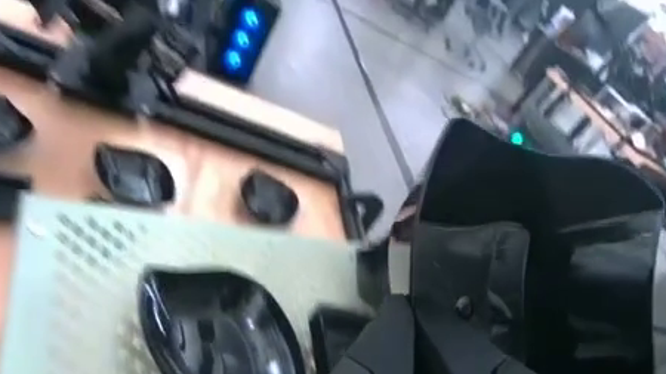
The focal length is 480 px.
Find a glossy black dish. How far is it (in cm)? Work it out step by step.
Position in the image: (219, 337)
Endpoints: (144, 337), (296, 337)
Size in pixels = 296 − 144 = 152 px
Physical size ≈ 8.8 cm
Depth = focal length × physical size / size in pixels = 480 × 8.8 / 152 = 27.8 cm
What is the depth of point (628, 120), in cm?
343.8
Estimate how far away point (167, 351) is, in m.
0.257
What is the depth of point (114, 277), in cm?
29.5
